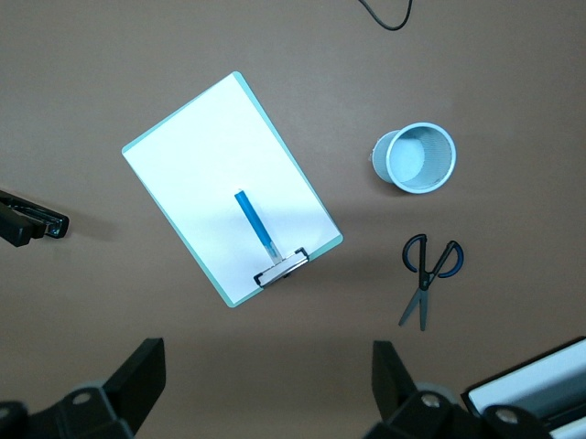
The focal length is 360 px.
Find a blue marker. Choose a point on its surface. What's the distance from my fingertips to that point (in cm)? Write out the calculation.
Where the fingertips would meet: pixel (271, 350), depth ≈ 16.4 cm
Blue marker: pixel (247, 208), depth ≈ 54.7 cm
Forward = object depth − fingertip depth = 54.7 − 16.4 = 38.3 cm
Right of the fingertips ≈ -6.2 cm
Down from the fingertips ≈ -8.0 cm
Distance = √(forward² + right² + down²) = √(38.3² + (-6.2)² + (-8.0)²) = 39.6 cm
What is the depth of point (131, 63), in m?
0.53
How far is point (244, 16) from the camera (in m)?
0.52
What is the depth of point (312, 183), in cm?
55.6
